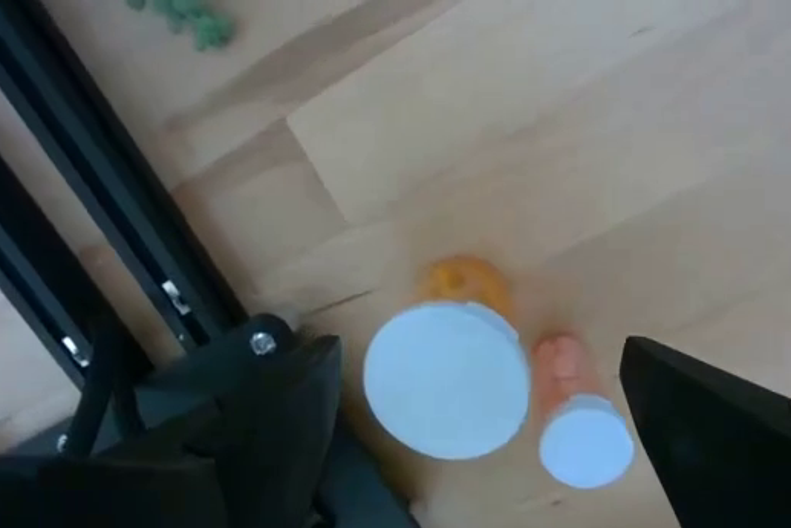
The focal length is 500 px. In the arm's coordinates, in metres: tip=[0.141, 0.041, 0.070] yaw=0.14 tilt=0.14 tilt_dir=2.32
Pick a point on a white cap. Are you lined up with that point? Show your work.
White cap: pixel (445, 380)
Spot straight below the gripper: (480, 336)
Gap right in the image ≈ -0.009 m
Gap up in the image ≈ -0.013 m
Image right, in the arm's axes = (cos(yaw), sin(yaw)) = (cos(0.14), sin(0.14)) = (0.990, 0.140)
Image up, in the arm's axes = (-sin(yaw), cos(yaw)) = (-0.140, 0.990)
Move = gap right × image right + gap up × image up = -0.009 × (0.990, 0.140) + (-0.013) × (-0.140, 0.990) = (-0.007, -0.014) m
Goal = tip + move = (0.141, 0.041) + (-0.007, -0.014) = (0.134, 0.027) m
Distance to move = √((-0.007)² + (-0.014)²) = 0.016 m
Lined up (within 0.02 m)? 0.016 < 0.02, so yes
